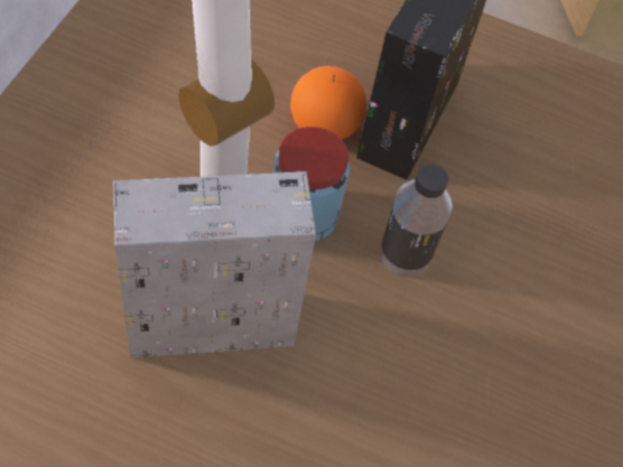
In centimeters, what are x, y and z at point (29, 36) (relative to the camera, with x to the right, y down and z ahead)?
(-40.0, -28.0, 139.0)

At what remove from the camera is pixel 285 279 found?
0.843 metres

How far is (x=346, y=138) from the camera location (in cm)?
110.5

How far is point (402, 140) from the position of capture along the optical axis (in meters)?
1.032

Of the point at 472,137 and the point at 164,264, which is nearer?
the point at 164,264

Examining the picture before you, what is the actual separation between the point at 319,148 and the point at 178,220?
0.221 meters

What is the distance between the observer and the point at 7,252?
3.230 feet

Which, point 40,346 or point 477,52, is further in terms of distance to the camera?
point 477,52

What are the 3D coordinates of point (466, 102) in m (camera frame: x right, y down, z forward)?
(0.182, -0.154, 1.152)

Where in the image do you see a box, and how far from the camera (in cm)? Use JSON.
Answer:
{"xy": [213, 261], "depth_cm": 80.2}

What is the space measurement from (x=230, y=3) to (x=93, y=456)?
1.383 ft

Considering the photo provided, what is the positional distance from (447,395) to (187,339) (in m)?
0.257

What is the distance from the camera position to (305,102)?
1047mm

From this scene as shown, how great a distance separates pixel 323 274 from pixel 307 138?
0.475 feet

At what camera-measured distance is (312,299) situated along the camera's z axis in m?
0.991

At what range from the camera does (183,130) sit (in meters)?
1.088

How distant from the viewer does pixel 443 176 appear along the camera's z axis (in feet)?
3.000

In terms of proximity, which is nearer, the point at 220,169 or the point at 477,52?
the point at 220,169

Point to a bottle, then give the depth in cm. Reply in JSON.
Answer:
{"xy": [416, 223], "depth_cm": 93.3}
